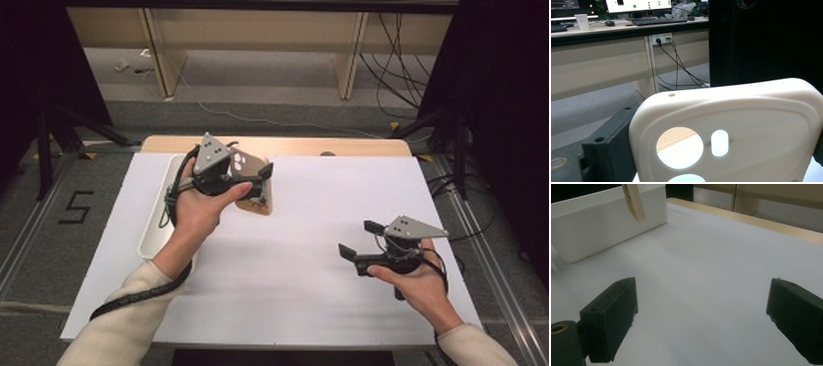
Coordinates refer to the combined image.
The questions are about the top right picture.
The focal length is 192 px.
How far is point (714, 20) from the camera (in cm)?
128.6
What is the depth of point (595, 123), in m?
1.675
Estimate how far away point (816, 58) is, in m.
1.005
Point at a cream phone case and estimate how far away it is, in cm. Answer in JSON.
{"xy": [731, 142], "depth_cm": 8.0}
